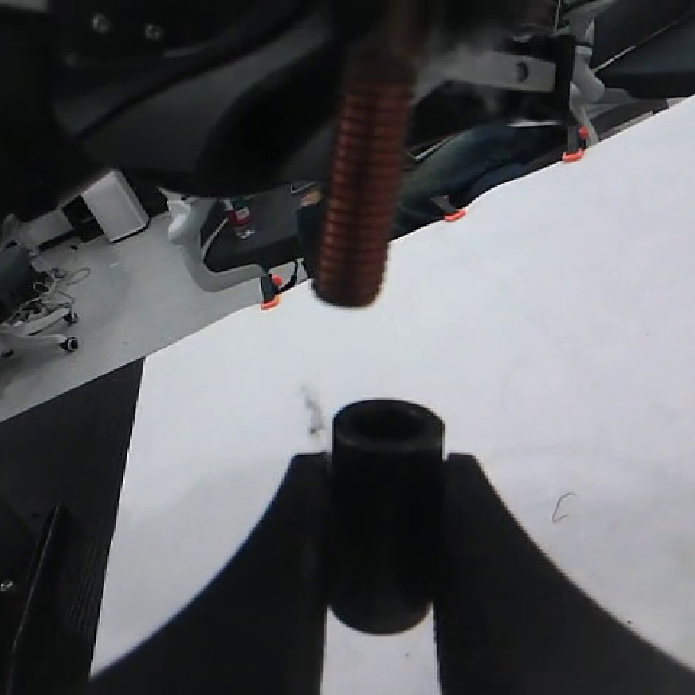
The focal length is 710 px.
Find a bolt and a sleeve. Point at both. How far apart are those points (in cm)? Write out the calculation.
Bolt: pixel (354, 174), depth ≈ 7.6 cm
Sleeve: pixel (387, 530), depth ≈ 10.3 cm
Gap across the image ≈ 4.6 cm
Depth gap = 10.3 - 7.6 = 2.7 cm
Distance = sqrt(gap across the image^2 + depth gap^2) = sqrt(4.6^2 + 2.7^2) = 5.3 cm
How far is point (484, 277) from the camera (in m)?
0.566
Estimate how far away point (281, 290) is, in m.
0.706
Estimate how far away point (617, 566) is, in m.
0.298
